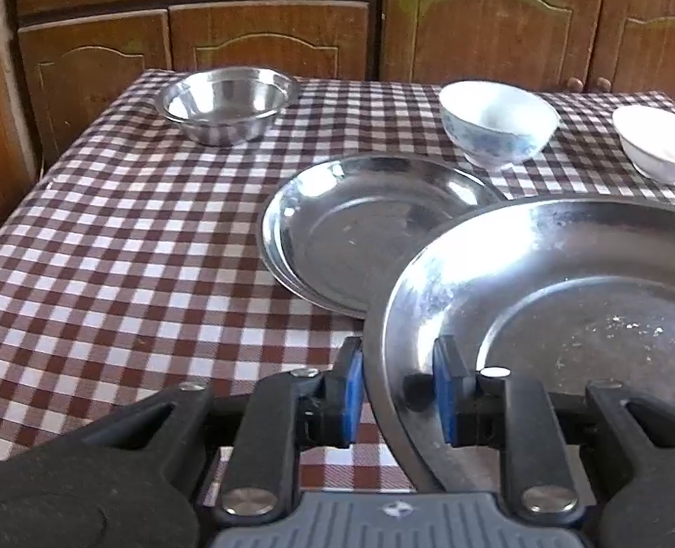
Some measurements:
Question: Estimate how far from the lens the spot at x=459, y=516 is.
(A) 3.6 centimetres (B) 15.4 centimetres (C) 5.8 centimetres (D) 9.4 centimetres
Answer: (C) 5.8 centimetres

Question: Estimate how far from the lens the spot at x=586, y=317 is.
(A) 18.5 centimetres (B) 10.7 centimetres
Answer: (A) 18.5 centimetres

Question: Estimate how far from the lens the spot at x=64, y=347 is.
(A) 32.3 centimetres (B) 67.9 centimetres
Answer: (A) 32.3 centimetres

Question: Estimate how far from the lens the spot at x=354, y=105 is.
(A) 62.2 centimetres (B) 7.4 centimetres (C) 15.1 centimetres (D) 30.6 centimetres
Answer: (A) 62.2 centimetres

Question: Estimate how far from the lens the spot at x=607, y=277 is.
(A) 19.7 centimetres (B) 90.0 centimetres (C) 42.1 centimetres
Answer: (A) 19.7 centimetres

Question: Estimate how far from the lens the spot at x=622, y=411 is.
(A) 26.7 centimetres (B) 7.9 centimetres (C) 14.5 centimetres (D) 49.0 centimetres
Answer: (B) 7.9 centimetres

